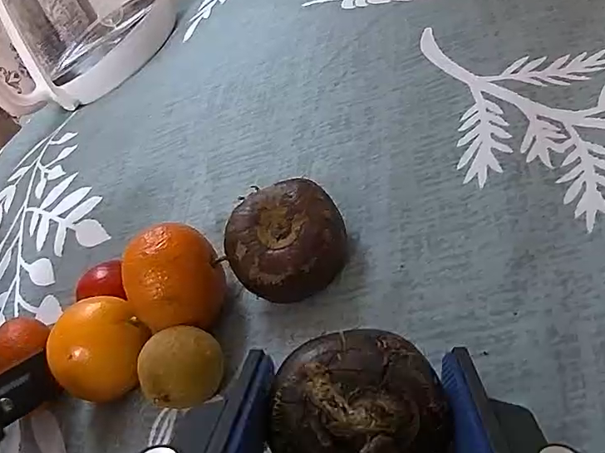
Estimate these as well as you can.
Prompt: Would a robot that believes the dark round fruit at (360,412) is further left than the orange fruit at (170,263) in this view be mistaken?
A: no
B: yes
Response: B: yes

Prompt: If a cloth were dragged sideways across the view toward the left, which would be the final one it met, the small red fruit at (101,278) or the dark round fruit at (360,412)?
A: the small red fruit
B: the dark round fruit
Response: A: the small red fruit

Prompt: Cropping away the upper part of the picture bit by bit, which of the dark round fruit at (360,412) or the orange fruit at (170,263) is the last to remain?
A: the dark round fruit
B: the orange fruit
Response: A: the dark round fruit

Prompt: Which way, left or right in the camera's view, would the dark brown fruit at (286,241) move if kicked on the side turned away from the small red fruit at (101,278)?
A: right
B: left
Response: B: left

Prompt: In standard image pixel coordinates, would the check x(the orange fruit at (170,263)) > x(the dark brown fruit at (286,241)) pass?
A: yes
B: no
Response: B: no

